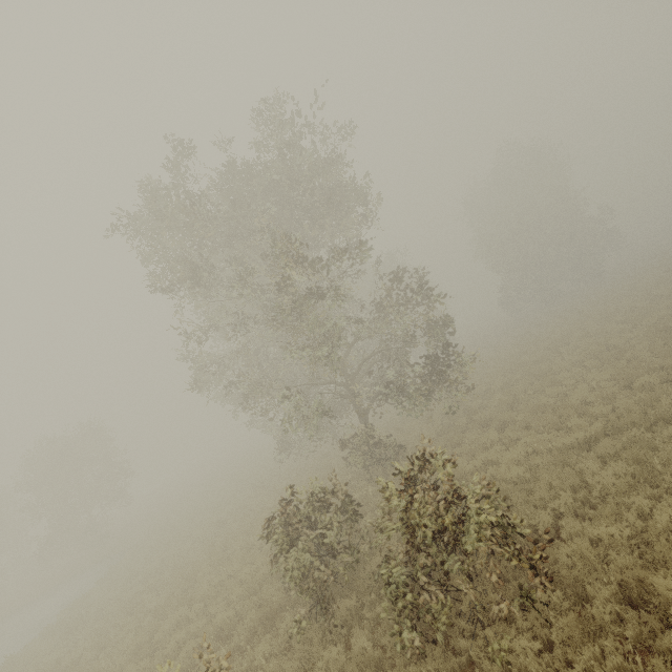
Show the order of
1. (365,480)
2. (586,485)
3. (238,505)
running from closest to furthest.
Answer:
1. (586,485)
2. (365,480)
3. (238,505)

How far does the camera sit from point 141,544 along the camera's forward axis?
2447 cm

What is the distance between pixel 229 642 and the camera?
30.7ft

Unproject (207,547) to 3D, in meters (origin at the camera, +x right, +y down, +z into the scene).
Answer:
(-6.15, 10.12, 16.08)

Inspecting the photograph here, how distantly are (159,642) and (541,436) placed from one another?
13.9 m

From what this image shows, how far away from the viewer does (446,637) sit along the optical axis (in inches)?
253

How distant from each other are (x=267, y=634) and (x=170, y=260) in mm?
12768

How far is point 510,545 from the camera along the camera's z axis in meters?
5.83

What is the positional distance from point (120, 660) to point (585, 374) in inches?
752

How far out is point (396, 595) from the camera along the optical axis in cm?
590

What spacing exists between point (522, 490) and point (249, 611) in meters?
8.51

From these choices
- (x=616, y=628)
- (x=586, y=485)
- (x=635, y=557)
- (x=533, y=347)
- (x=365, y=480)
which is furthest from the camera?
(x=533, y=347)

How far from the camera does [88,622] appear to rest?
607 inches

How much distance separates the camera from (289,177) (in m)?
14.7

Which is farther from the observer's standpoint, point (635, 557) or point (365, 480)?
point (365, 480)

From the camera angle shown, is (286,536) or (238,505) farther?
(238,505)

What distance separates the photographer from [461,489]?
7.03 metres

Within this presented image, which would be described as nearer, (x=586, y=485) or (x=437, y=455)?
(x=437, y=455)

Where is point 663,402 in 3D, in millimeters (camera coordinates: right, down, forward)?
(8867, 1808, 9109)

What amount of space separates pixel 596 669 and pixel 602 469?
5.04 m

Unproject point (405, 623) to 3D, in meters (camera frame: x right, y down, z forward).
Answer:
(1.23, 5.04, 5.90)
